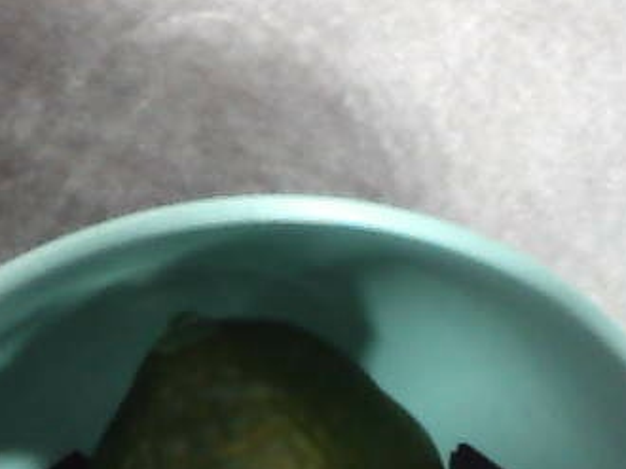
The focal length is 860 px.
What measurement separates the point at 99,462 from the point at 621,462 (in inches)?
2.74

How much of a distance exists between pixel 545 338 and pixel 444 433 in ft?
0.131

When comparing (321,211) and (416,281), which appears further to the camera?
(416,281)

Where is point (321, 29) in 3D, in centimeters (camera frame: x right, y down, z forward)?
(0.1, -3.5, 15.0)

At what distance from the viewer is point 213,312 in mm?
141

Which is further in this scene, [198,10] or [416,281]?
[198,10]

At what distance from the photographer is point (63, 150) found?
14.2 cm

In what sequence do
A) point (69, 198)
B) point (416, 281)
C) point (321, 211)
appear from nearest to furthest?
point (321, 211) < point (416, 281) < point (69, 198)

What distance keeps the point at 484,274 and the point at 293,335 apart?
0.025 meters

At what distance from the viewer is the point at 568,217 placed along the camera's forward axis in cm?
16.2

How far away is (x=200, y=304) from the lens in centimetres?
13.9

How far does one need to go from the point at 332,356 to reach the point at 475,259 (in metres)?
0.023

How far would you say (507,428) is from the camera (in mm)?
136

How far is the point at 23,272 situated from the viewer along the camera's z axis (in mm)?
88

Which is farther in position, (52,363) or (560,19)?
(560,19)

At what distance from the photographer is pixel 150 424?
9.9cm

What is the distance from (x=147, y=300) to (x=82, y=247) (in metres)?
0.047

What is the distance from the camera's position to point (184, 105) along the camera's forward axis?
0.146 meters

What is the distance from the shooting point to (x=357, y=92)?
0.499 feet

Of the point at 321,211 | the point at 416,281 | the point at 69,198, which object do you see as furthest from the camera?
the point at 69,198

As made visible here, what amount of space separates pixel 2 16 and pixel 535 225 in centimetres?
9.9

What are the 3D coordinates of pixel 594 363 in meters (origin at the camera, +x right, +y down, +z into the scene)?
(0.035, 0.016, 0.110)

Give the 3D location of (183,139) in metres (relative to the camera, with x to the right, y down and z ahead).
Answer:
(-0.022, -0.016, 0.146)
